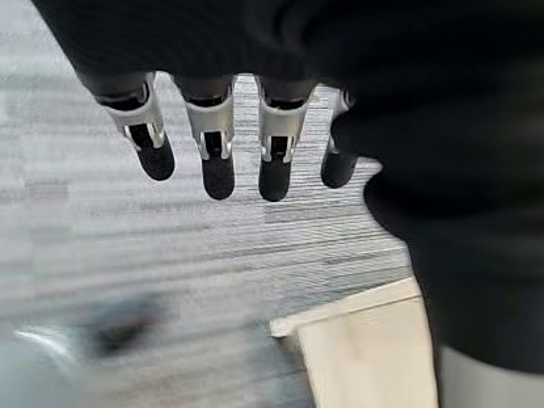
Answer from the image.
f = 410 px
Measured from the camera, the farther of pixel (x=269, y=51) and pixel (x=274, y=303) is pixel (x=274, y=303).
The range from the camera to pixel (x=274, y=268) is 63 centimeters.
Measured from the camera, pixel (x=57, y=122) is 58 centimeters away.
